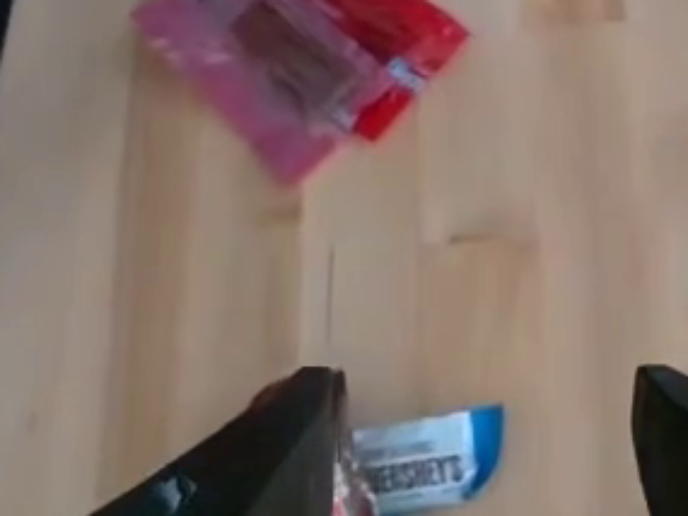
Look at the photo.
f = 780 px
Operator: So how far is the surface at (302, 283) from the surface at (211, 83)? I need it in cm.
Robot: About 10.0 cm.
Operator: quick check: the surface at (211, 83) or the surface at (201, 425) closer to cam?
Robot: The surface at (201, 425).
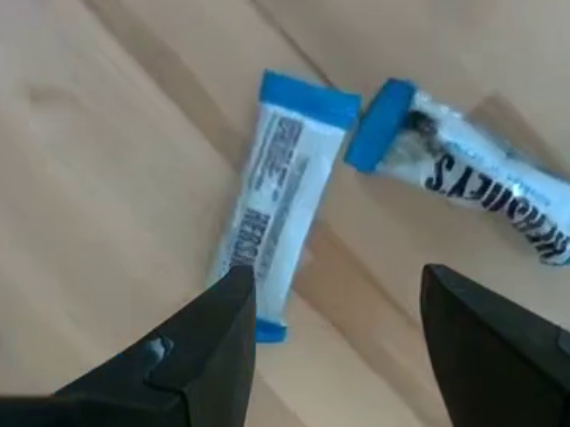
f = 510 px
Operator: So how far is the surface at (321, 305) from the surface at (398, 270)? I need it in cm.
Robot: About 3.0 cm.
